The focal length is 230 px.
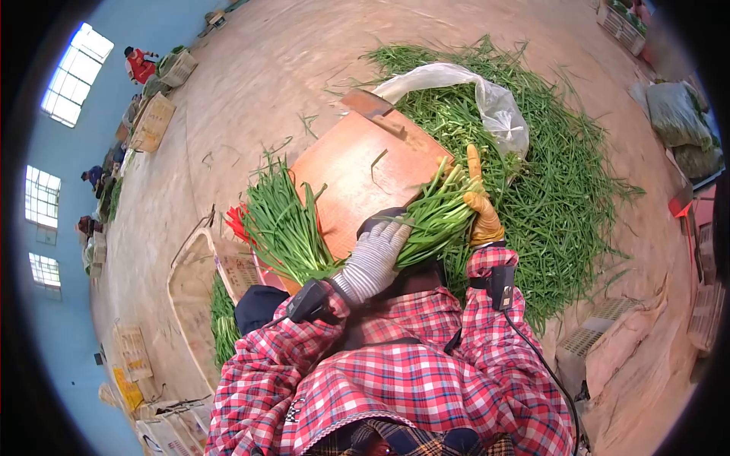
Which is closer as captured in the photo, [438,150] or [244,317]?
[244,317]

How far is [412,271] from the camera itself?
420 mm

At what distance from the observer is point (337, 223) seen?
2.070ft

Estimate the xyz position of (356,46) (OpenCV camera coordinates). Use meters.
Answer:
(-0.118, -1.095, 1.074)

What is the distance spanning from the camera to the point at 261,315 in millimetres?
477

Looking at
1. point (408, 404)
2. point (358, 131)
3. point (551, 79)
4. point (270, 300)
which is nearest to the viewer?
point (408, 404)

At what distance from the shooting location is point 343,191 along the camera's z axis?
0.635 meters

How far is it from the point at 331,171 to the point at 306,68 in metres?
0.957

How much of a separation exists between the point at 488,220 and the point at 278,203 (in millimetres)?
551

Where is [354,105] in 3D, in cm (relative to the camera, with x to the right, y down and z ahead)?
(-6.7, -40.0, 66.9)

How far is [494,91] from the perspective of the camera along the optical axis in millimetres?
620

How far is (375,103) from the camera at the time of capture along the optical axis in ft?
2.134

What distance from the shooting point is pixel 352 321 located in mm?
414

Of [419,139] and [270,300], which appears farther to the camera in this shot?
[419,139]

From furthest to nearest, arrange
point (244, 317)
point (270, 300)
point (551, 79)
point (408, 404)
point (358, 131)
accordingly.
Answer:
point (551, 79) > point (358, 131) > point (270, 300) > point (244, 317) > point (408, 404)

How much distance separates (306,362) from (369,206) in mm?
417

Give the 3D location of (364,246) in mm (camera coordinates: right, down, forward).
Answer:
(-19, 26, 389)

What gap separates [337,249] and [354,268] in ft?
0.829

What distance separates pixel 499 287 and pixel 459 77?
2.243ft

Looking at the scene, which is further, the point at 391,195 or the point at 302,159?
the point at 302,159

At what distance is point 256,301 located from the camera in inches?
20.16

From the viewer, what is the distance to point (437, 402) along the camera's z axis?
0.179 metres

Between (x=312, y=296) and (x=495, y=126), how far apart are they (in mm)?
690
